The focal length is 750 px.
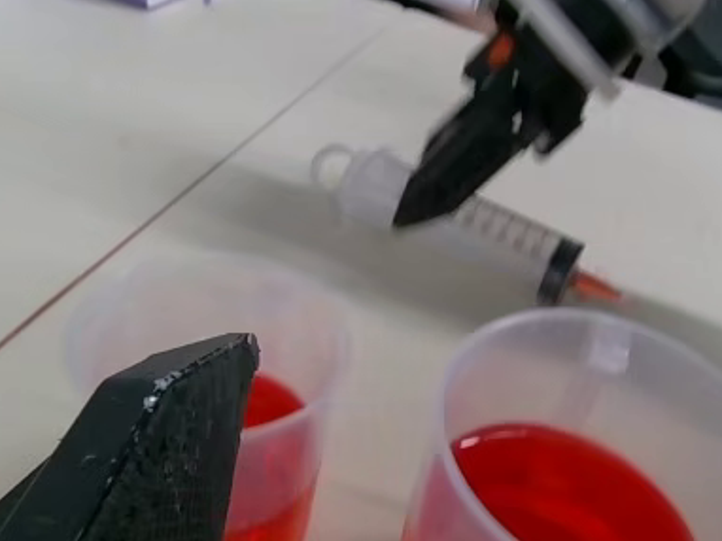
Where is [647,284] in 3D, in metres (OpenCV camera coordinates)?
(0.163, 0.008, 0.411)

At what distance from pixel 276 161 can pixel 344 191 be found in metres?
0.08

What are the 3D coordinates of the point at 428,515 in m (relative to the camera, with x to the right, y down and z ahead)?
(0.016, 0.060, 0.179)

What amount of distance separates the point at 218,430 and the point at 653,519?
17.4 centimetres

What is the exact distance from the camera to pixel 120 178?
16.36 inches

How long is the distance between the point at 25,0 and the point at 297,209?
310mm

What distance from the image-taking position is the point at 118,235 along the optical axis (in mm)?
376

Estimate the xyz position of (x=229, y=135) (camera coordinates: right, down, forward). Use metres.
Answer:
(-0.079, -0.082, 0.471)

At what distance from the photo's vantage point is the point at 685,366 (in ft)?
0.69

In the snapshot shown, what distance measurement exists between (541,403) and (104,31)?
45.9 cm

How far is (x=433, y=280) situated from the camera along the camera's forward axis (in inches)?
14.93

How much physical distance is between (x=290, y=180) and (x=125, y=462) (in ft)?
1.24

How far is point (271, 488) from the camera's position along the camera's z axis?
214 mm

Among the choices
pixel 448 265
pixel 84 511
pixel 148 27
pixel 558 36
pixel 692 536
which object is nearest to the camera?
pixel 84 511

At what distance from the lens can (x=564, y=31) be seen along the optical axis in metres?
0.32

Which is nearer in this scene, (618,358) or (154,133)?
(618,358)

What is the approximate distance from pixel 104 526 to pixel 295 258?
0.32 m

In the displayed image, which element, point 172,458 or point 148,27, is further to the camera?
point 148,27

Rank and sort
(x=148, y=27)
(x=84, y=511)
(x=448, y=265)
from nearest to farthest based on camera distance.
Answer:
(x=84, y=511) < (x=448, y=265) < (x=148, y=27)

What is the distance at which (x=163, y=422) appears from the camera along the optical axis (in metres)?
0.07

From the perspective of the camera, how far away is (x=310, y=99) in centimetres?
53.1

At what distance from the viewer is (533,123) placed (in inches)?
13.17

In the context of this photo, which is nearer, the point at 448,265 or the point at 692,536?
the point at 692,536
